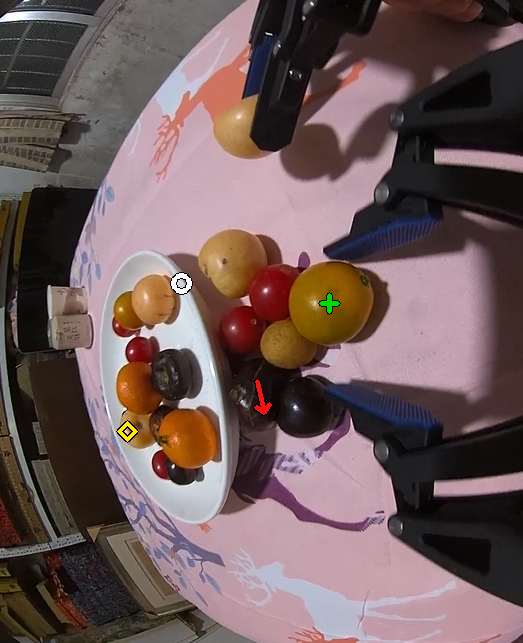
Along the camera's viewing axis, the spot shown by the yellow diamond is 23.0 cm out.
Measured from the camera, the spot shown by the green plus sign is 10.7 cm away.
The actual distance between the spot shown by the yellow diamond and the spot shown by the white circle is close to 17.2 cm.
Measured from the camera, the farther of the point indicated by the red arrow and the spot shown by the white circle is the spot shown by the white circle.
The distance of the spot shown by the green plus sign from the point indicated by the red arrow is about 6.4 cm.
